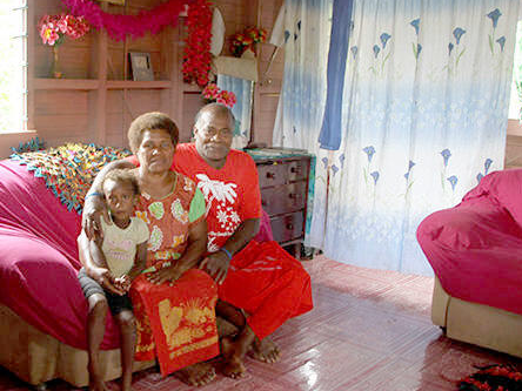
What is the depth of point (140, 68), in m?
4.465
